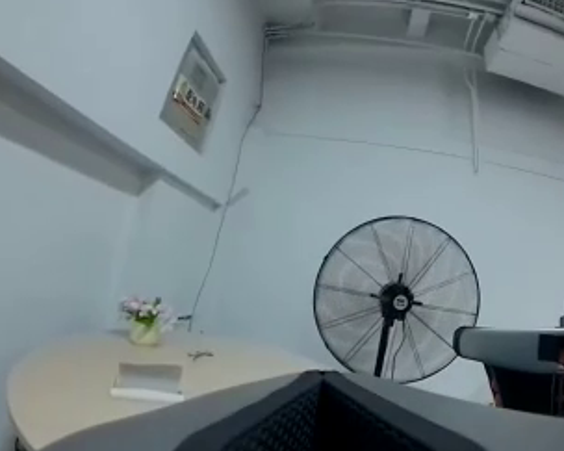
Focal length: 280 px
What's the camera-distance offset of the spot at pixel <208, 34> beyond the small flower vase at <145, 320>?
A) 0.54 m
B) 1.24 m
C) 1.86 m
D) 0.82 m
Answer:
A)
For this image, determine the depth of the spot at pixel <188, 205>.
A) 1.71 m
B) 0.60 m
C) 2.89 m
D) 1.02 m
Answer:
A)
Does the spot at pixel <141, 52> lie farther from the camera than the spot at pixel <140, 266>?
A) No
B) Yes
Answer:
A)
